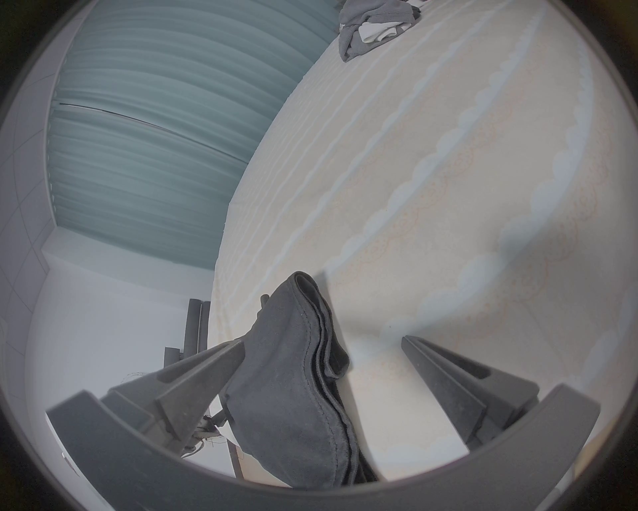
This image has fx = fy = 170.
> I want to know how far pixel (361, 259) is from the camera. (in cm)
13.3 cm, roughly.
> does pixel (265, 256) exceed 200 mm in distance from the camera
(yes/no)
Yes.
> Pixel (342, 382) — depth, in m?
0.112 m.
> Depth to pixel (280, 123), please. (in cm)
Roughly 63.2 cm from the viewpoint.
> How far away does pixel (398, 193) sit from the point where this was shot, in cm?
Roughly 11.9 cm from the viewpoint.
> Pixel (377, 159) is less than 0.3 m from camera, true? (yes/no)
Yes.
